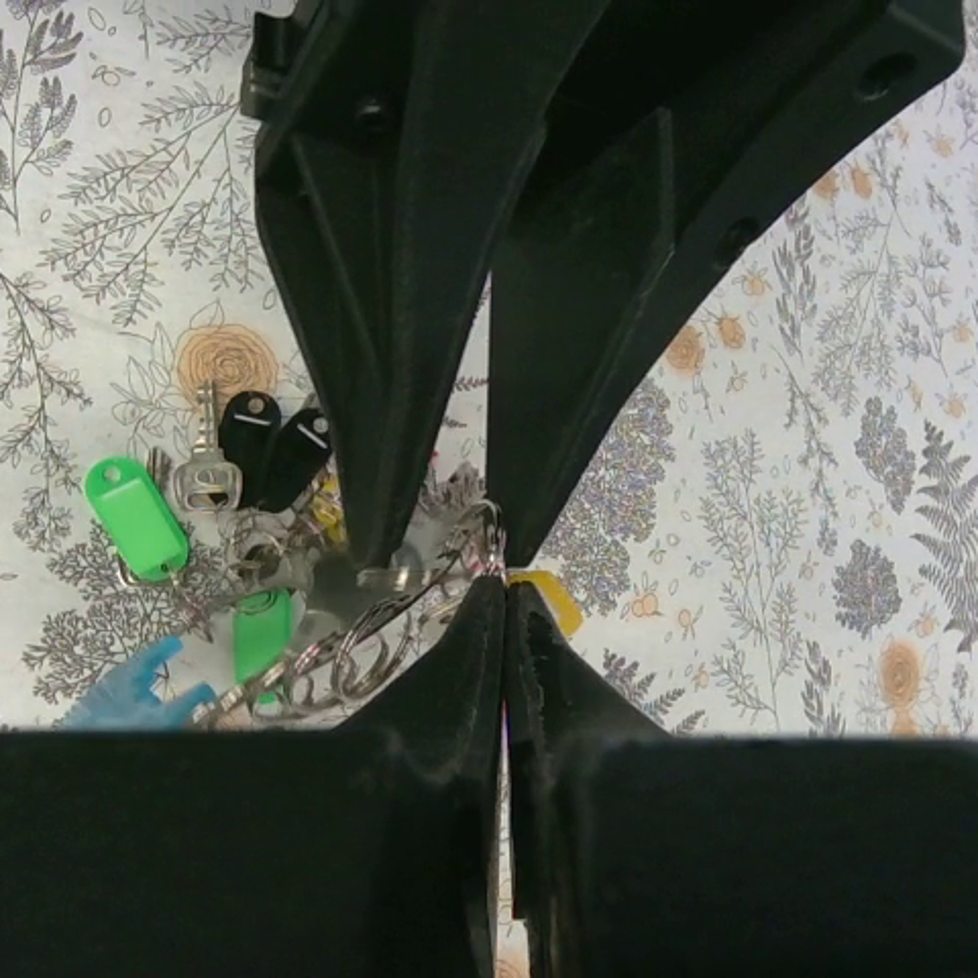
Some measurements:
Tell me how far into the scene the green tag at <125, 498> sits, measured from the camera. 11.4in.
How wide is the green tag at <125, 498>, for grasping purposes? 0.9in.
Give me a length estimate for the green tag at <125, 498>. 1.9in.
